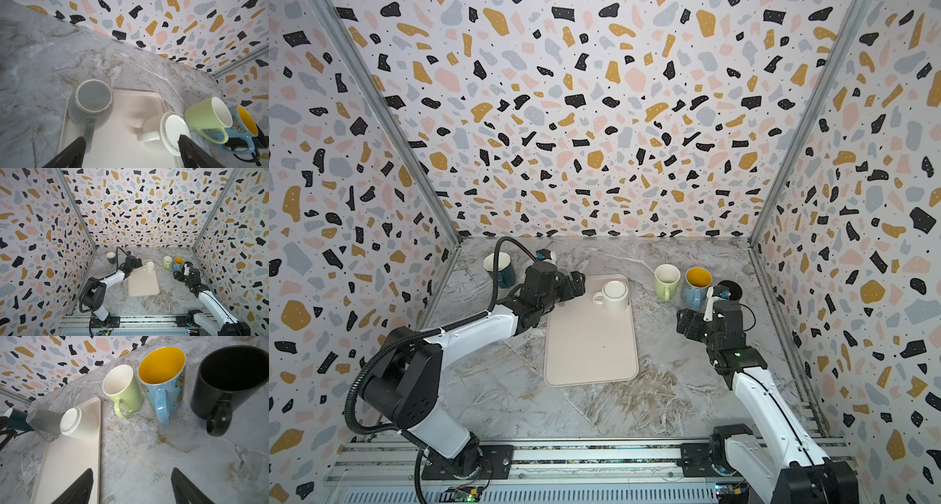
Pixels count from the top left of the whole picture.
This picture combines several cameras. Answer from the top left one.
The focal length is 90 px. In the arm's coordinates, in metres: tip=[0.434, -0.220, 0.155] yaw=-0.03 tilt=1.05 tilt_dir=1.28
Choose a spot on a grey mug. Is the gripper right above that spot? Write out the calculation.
Grey mug: pixel (93, 104)
Where the gripper would land: (106, 143)
Gap right in the image ≈ -0.043 m
Gap up in the image ≈ 0.043 m
Image right, in the arm's axes = (cos(yaw), sin(yaw)) = (cos(-0.03), sin(-0.03)) = (1.000, -0.030)
Image up, in the arm's axes = (-sin(yaw), cos(yaw)) = (0.030, 1.000)
Move = gap right · image right + gap up · image up = -0.043 · (1.000, -0.030) + 0.043 · (0.030, 1.000) = (-0.042, 0.044) m
Target = tip + move = (0.434, -0.220) + (-0.042, 0.044) = (0.392, -0.176) m
Distance to move = √((-0.042)² + 0.044²) = 0.061 m
Lined up (within 0.02 m)? 0.061 ≥ 0.02, so no
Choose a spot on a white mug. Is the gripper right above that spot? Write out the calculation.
White mug: pixel (167, 130)
Where the gripper would land: (106, 143)
Gap right in the image ≈ 0.100 m
Gap up in the image ≈ 0.020 m
Image right, in the arm's axes = (cos(yaw), sin(yaw)) = (cos(-0.03), sin(-0.03)) = (1.000, -0.030)
Image up, in the arm's axes = (-sin(yaw), cos(yaw)) = (0.030, 1.000)
Move = gap right · image right + gap up · image up = 0.100 · (1.000, -0.030) + 0.020 · (0.030, 1.000) = (0.101, 0.017) m
Target = tip + move = (0.434, -0.220) + (0.101, 0.017) = (0.535, -0.203) m
Distance to move = √(0.101² + 0.017²) = 0.102 m
Lined up (within 0.02 m)? 0.102 ≥ 0.02, so no
